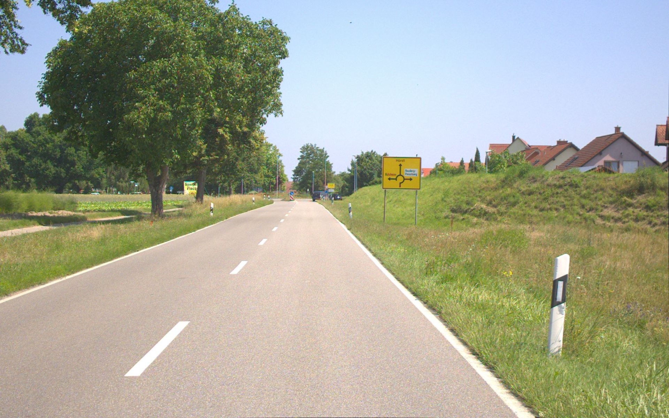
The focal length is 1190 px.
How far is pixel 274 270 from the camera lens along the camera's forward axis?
2241 centimetres

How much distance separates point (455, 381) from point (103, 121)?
161 feet

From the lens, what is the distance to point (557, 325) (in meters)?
12.2

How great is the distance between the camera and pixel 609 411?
745cm

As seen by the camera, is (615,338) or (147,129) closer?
(615,338)

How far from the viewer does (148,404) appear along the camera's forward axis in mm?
8354

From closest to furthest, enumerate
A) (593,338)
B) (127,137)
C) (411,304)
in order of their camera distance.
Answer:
(593,338) < (411,304) < (127,137)

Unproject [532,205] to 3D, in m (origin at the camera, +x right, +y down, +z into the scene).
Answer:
(9.17, 0.04, 54.75)

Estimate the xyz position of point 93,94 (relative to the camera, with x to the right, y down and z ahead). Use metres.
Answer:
(-11.48, -5.28, 57.46)

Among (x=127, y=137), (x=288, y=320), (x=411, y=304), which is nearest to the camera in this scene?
(x=288, y=320)

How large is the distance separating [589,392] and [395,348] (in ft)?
12.0

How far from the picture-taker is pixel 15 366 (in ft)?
33.8

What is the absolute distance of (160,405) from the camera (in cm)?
840

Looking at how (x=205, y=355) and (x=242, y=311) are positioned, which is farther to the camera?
(x=242, y=311)

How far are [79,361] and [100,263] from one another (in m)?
13.7

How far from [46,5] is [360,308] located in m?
11.0

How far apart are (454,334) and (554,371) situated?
3.63 m

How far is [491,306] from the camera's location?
14.2 m

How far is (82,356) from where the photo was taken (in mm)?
10895

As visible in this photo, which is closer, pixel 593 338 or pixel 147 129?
pixel 593 338

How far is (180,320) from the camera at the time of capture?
1377 cm

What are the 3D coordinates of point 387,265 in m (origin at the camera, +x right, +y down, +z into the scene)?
(1.16, 1.28, 25.19)

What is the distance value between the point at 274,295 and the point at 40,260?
7.22 meters
